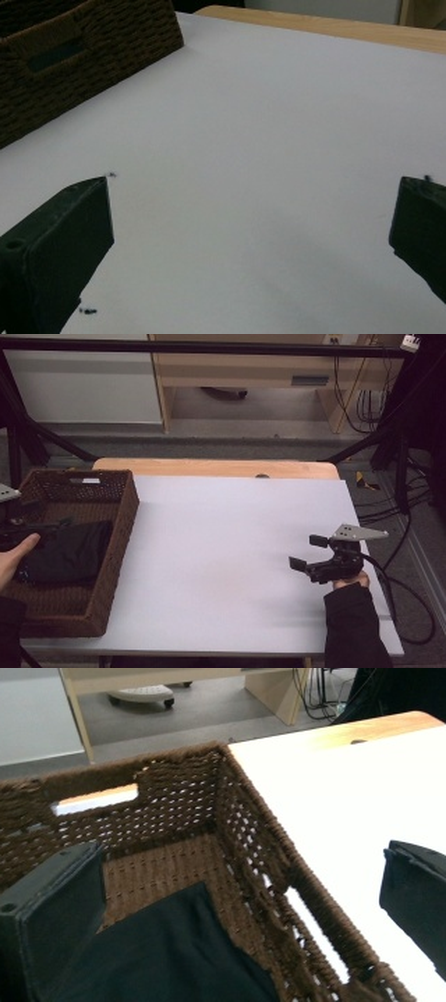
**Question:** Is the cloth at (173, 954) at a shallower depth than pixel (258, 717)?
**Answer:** yep

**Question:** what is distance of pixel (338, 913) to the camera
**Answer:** 19.6 centimetres

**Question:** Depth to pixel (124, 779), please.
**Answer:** 28.1 centimetres

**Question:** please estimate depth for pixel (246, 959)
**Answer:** 27.2 centimetres

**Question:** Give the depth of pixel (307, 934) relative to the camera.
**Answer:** 23.6 centimetres

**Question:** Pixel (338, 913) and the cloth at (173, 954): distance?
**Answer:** 15.1 centimetres

